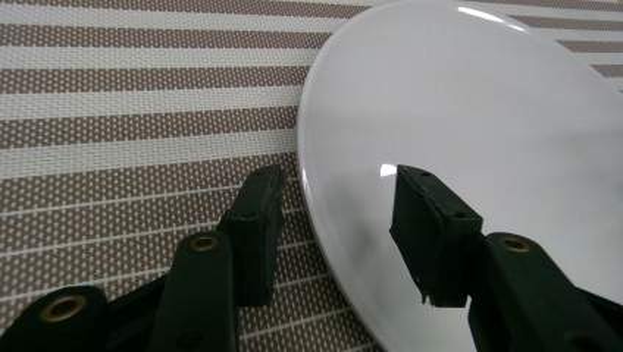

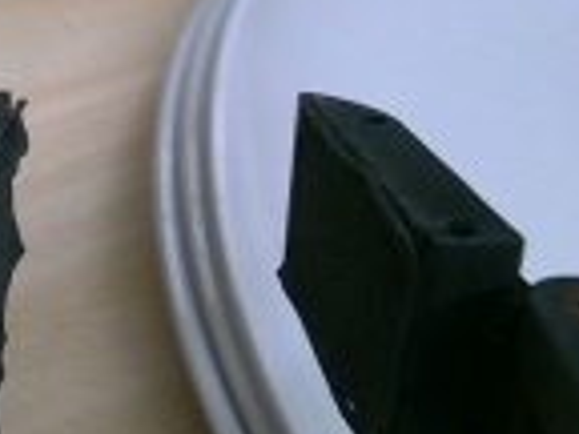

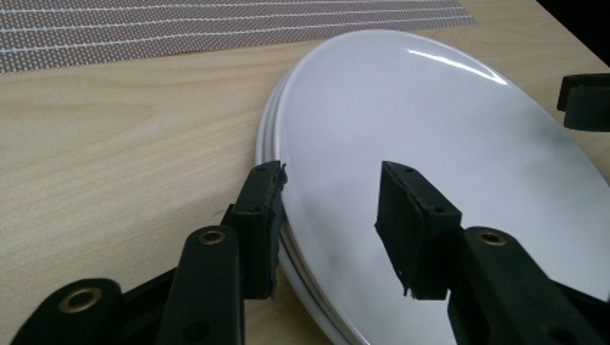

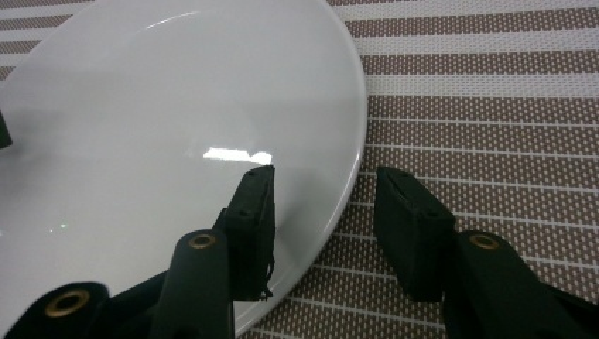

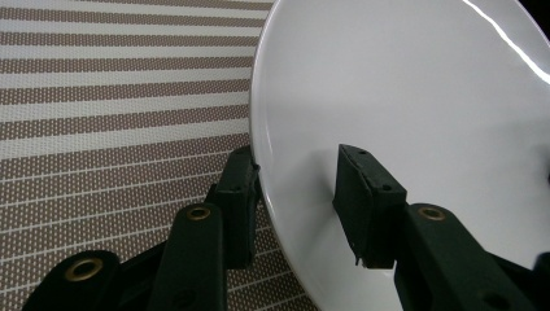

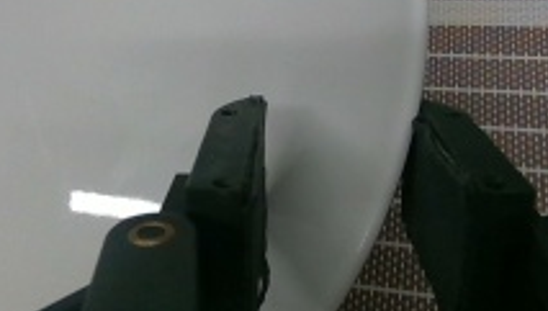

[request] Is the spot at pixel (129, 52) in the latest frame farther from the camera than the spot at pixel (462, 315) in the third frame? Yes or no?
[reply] Yes.
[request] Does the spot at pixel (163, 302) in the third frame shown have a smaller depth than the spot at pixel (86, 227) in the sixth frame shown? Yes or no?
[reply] Yes.
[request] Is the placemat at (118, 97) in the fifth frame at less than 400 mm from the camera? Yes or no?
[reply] Yes.
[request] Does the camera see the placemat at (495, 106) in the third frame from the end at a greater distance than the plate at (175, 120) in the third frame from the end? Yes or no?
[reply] No.
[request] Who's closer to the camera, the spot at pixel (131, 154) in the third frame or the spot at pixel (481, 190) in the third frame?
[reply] The spot at pixel (131, 154) in the third frame.
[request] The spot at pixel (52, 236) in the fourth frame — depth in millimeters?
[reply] Around 140 mm.
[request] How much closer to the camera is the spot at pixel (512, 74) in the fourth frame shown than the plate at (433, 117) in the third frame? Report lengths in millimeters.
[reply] 70 mm.
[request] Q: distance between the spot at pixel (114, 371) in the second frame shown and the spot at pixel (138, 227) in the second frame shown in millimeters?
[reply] Around 30 mm.
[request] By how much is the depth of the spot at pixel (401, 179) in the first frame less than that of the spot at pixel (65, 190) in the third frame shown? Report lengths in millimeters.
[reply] 27 mm.
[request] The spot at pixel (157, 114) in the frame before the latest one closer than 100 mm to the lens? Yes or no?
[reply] No.
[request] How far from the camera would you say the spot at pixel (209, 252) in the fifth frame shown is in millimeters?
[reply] Around 57 mm.
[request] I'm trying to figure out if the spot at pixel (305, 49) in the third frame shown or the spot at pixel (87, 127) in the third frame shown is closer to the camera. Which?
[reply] The spot at pixel (87, 127) in the third frame shown.
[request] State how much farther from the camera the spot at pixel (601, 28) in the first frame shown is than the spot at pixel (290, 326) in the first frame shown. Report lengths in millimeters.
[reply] Around 141 mm.
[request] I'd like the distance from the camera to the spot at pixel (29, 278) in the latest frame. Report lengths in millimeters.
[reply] Around 122 mm.
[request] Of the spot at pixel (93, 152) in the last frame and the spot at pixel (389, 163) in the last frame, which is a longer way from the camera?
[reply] The spot at pixel (93, 152) in the last frame.
